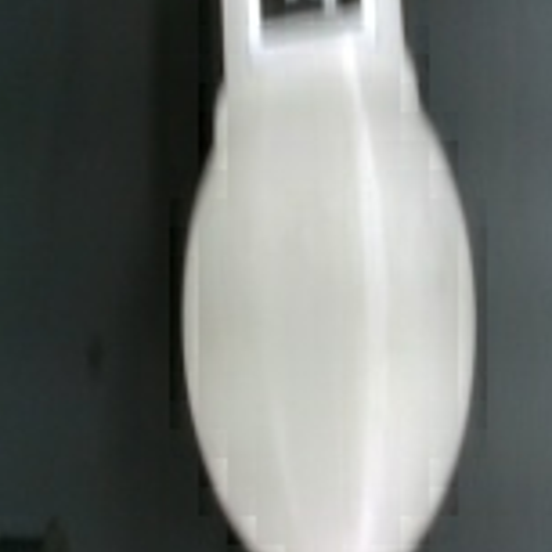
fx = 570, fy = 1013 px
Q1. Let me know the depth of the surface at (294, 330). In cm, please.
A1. 10.0cm or so.

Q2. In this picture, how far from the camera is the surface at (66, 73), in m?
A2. Close to 0.154m.

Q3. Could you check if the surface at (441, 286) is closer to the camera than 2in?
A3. No

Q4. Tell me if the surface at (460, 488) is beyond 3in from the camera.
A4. Yes

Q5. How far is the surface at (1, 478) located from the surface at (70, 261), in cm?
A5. They're about 3.5cm apart.

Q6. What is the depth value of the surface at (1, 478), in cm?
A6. About 14.6cm from the camera.

